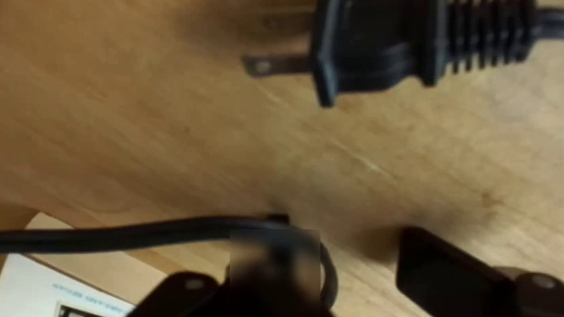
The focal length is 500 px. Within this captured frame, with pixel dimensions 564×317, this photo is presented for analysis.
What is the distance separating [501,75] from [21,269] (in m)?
0.162

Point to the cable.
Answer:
[86,239]

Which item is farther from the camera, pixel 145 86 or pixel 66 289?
pixel 66 289

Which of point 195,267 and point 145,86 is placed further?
point 195,267

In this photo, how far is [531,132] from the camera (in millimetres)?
134

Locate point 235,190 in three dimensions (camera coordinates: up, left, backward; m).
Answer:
(-0.010, 0.015, -0.160)

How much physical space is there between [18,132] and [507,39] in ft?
0.466

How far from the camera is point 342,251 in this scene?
169mm

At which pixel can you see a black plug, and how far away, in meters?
(374, 36), 0.104 meters

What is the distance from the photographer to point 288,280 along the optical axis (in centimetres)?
12.0

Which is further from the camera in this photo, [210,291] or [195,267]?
[195,267]

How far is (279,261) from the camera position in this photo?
130 millimetres

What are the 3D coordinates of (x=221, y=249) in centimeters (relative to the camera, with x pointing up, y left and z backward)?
(-3.3, 2.2, -17.8)

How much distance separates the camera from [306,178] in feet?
0.504

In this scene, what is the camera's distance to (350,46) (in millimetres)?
104

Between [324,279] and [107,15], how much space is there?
111 mm

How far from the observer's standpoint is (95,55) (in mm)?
140

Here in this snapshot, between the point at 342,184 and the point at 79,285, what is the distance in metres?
0.098

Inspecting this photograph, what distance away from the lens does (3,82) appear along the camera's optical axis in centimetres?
15.0
